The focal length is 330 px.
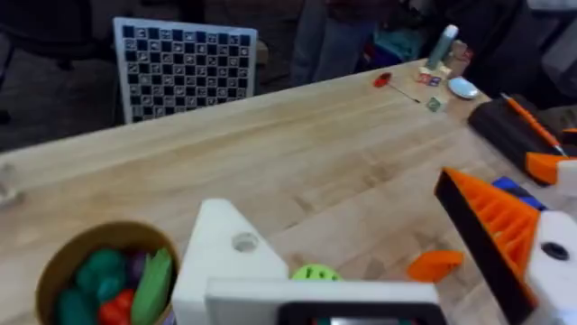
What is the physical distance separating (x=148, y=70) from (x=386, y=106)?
120.2 cm

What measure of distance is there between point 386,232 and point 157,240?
0.37m

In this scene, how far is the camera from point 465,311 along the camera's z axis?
0.50 m

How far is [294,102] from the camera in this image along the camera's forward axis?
2.503 feet

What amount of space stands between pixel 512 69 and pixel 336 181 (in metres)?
1.47

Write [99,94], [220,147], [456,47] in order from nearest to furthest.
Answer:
1. [220,147]
2. [456,47]
3. [99,94]

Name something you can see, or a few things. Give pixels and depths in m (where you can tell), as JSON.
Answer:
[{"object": "checkerboard", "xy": [185, 66], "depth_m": 1.590}, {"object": "bare white holder", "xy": [225, 257]}]

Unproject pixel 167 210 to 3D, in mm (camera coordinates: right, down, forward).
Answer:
(-189, 71, 523)

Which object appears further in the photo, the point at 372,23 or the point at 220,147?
the point at 372,23

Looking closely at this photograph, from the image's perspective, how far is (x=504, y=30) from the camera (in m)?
1.54

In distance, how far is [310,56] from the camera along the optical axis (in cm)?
152.0

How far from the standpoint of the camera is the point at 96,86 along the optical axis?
1.91 m

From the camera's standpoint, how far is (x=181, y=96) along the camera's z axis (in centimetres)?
166.7

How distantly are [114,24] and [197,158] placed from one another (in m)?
1.17

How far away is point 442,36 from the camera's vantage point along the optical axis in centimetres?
89.2

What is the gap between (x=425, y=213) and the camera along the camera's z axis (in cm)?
61.8

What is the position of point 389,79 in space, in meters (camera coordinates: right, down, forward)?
(0.280, -0.233, 0.893)

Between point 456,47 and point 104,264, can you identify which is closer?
point 104,264
